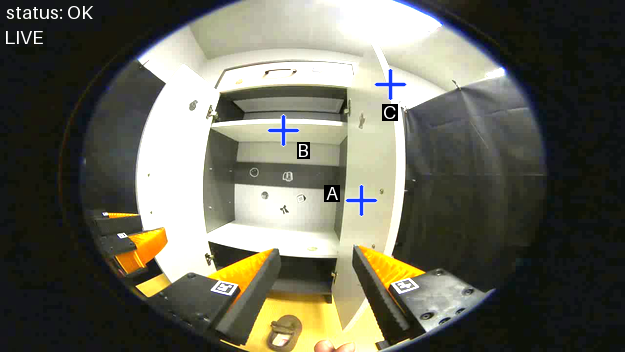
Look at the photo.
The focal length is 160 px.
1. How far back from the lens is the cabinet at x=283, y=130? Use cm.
Around 53.1 cm
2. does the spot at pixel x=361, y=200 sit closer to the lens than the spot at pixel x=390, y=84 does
No
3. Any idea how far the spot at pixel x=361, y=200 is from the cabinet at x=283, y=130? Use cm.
Around 39.3 cm
